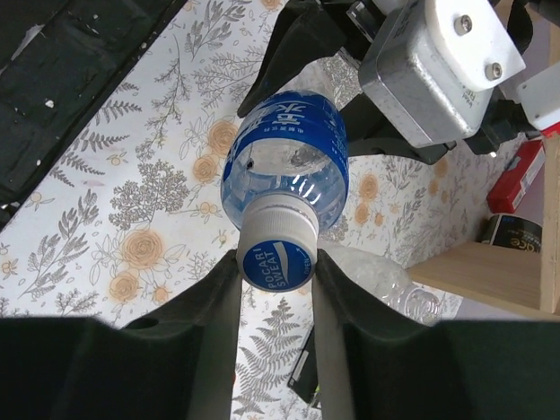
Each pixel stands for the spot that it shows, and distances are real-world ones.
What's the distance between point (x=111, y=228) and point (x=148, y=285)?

Around 7.1 cm.

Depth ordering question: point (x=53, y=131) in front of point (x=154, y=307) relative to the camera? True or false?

True.

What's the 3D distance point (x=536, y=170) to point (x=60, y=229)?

Around 85.8 cm.

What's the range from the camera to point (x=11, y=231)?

Around 29.9 cm.

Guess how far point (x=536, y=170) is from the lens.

Around 73.7 cm.

